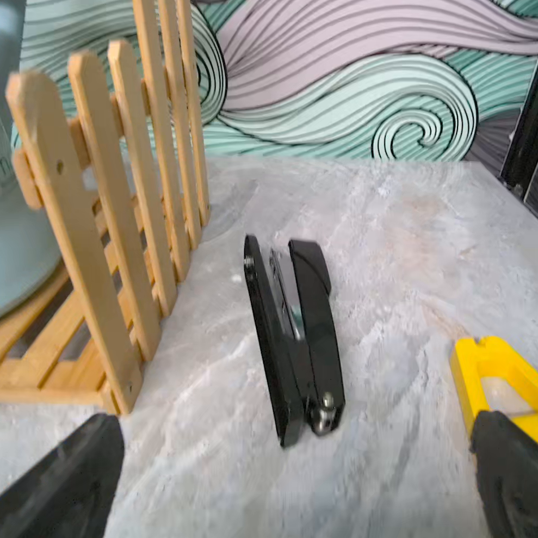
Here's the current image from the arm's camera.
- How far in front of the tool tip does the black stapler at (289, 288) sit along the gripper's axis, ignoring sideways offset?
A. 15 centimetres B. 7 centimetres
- A
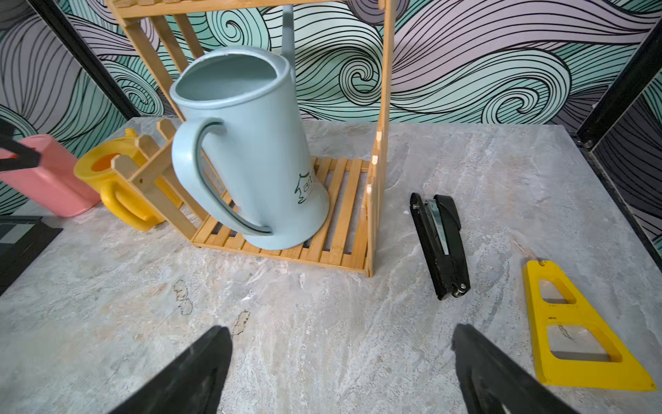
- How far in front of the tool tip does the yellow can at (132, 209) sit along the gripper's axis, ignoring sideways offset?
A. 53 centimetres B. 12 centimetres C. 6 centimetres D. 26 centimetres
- D
